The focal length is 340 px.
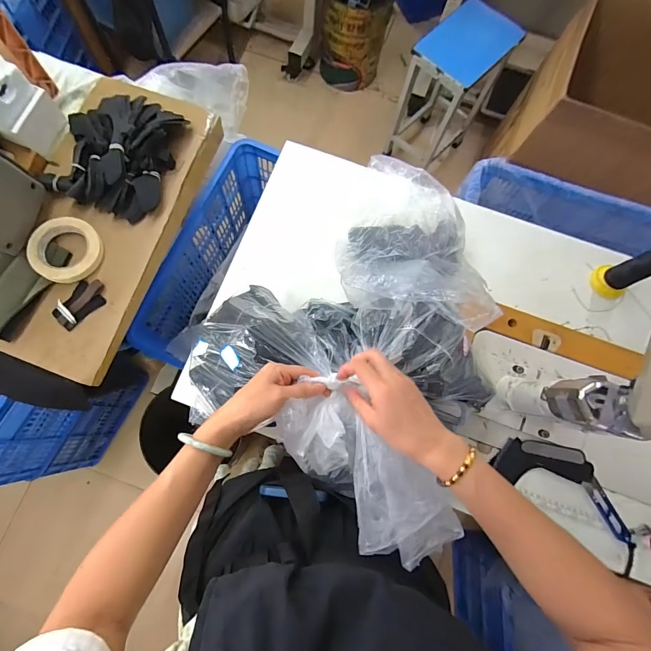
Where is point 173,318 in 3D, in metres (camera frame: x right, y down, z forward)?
(-0.415, -0.015, 0.893)

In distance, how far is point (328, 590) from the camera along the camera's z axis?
0.739ft

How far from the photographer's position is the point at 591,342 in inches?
23.76

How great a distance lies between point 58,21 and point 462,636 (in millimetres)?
1838

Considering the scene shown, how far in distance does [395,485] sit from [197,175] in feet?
2.081

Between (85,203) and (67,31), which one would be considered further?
(67,31)

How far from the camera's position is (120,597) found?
26.6cm

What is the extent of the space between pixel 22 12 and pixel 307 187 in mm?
1240

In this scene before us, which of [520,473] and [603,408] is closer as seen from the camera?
[603,408]

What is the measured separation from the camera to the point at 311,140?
1.519 m

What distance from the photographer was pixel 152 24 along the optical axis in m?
1.176

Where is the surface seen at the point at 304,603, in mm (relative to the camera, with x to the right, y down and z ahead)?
(-14, 184, 208)

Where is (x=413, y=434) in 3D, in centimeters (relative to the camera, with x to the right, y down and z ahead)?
(8.6, 11.1, 33.9)

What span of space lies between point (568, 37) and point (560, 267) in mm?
967

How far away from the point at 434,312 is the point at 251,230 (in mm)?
360

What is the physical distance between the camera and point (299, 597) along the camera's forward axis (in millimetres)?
212

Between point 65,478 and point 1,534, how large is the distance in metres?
0.263

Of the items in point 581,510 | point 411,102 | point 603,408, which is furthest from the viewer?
point 411,102

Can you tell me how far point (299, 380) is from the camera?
0.396 meters

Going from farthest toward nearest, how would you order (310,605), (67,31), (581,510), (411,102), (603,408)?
(411,102) > (67,31) > (581,510) > (603,408) > (310,605)

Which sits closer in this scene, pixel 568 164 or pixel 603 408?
pixel 603 408

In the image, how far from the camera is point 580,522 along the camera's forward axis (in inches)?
21.28

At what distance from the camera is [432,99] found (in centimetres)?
158.1
